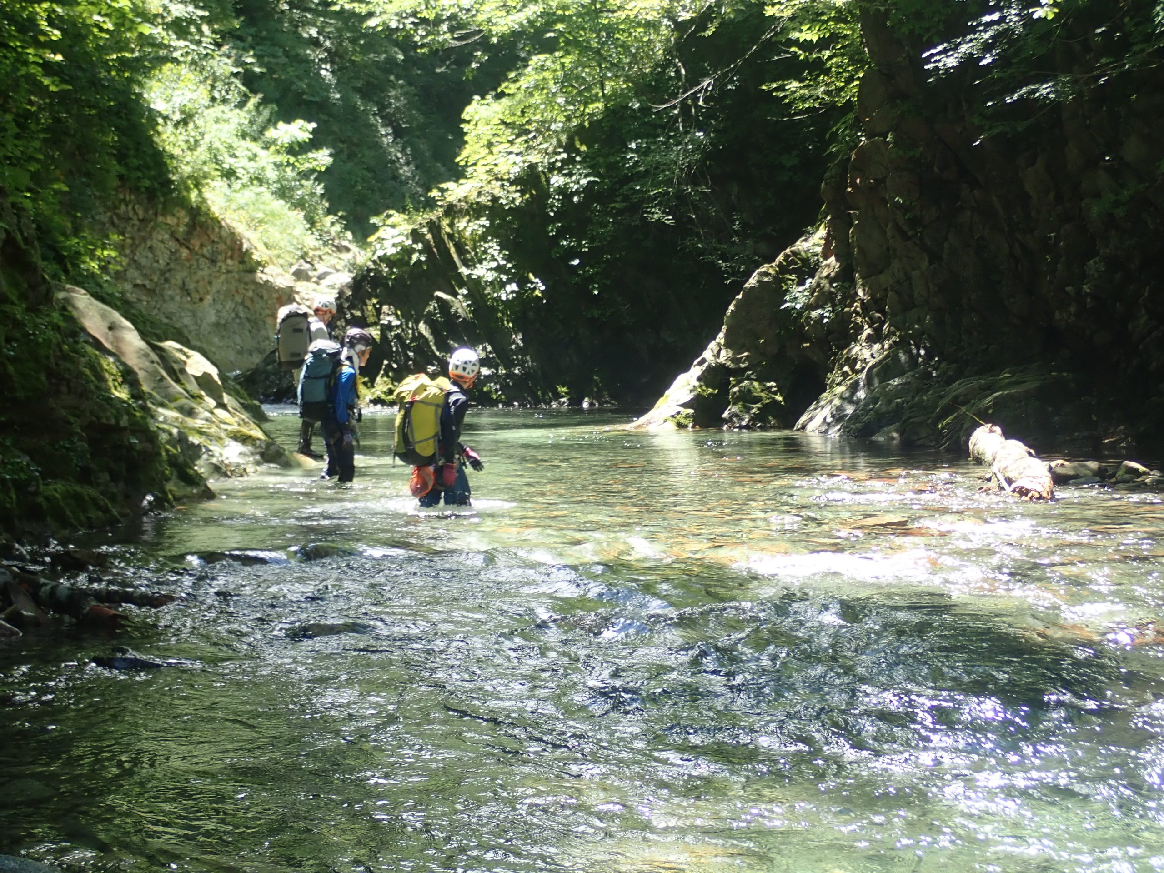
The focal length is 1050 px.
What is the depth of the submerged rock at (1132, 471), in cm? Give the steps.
Opposite edges: (1116, 472), (1151, 472)
Physical size ≈ 34.5 cm
Size in the image = 1151 - 1116 = 35 px
Distance from the camera = focal length × physical size / size in the image = 1050 × 34.5 / 35 = 1035.0 cm
